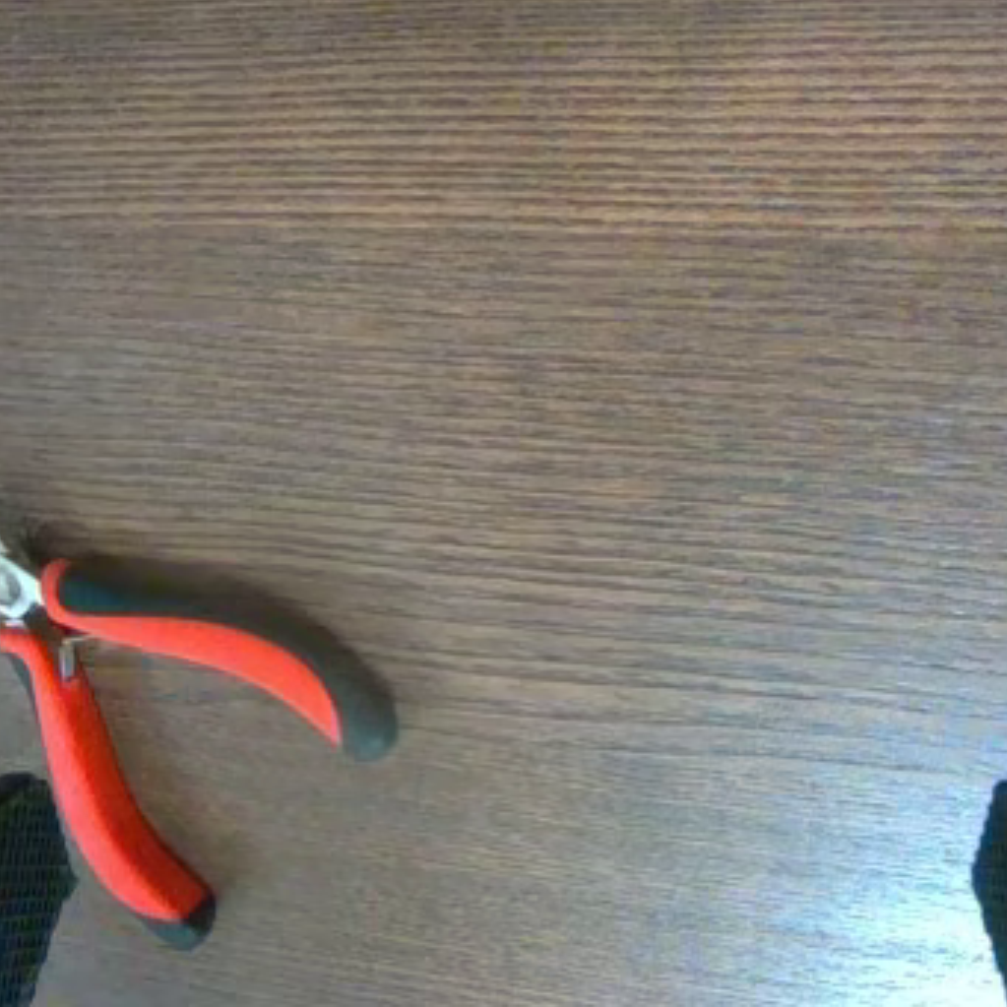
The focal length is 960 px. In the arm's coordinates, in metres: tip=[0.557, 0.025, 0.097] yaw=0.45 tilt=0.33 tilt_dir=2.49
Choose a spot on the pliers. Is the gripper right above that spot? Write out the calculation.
Pliers: pixel (57, 603)
Where the gripper would land: (589, 576)
Offset right in the picture ≈ -0.112 m
Offset up in the picture ≈ -0.009 m
Picture right, in the arm's axes = (cos(yaw), sin(yaw)) = (cos(0.45), sin(0.45)) = (0.900, 0.435)
Picture up, in the arm's axes = (-sin(yaw), cos(yaw)) = (-0.435, 0.900)
Move = offset right × picture right + offset up × picture up = -0.112 × (0.900, 0.435) + (-0.009) × (-0.435, 0.900) = (-0.097, -0.057) m
Goal = tip + move = (0.557, 0.025) + (-0.097, -0.057) = (0.460, -0.032) m
Length of the move = √((-0.097)² + (-0.057)²) = 0.113 m
Lined up (within 0.02 m)? 0.113 ≥ 0.02, so no
